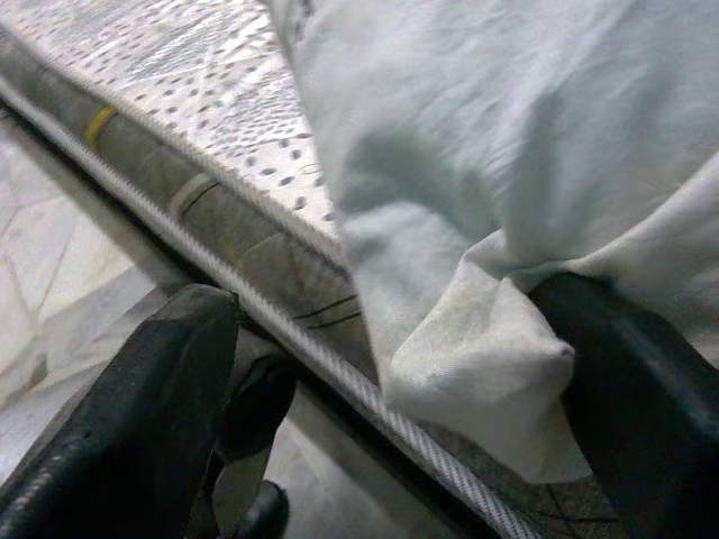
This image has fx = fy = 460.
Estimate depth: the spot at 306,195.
About 25.0 centimeters.

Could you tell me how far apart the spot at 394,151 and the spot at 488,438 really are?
About 6.2 centimeters.

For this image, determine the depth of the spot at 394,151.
About 10.3 centimeters.

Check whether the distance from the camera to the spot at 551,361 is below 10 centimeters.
Yes.

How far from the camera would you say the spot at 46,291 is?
About 84.2 centimeters.

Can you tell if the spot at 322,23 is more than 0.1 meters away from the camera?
Yes.

